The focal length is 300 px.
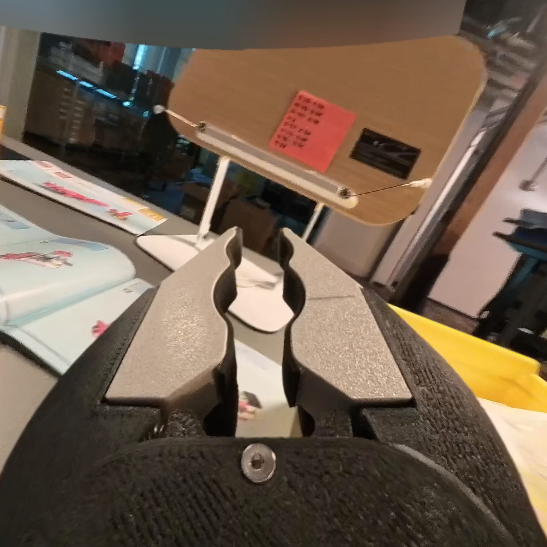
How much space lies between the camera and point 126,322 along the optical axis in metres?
0.083

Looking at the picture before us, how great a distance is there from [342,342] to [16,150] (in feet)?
2.229

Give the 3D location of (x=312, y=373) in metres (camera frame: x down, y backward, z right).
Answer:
(0.023, -0.071, 0.009)

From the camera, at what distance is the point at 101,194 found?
475mm

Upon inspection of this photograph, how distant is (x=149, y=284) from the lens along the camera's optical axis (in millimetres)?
303

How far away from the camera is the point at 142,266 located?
0.331 m

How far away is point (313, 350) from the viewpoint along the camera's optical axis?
76mm

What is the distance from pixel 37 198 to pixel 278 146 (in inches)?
12.48

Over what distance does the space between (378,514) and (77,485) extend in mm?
47

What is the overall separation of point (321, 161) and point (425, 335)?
0.722 feet

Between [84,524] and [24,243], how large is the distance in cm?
28.3

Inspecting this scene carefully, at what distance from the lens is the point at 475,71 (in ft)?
1.097

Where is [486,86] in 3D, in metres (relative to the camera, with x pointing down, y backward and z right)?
(-2.152, -3.373, 2.427)

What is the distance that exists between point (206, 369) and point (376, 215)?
0.315 m

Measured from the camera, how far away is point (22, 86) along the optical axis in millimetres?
2668

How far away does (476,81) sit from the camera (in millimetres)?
334

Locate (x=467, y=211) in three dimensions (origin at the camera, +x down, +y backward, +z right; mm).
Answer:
(-543, -2594, 1664)

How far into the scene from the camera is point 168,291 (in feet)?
0.307
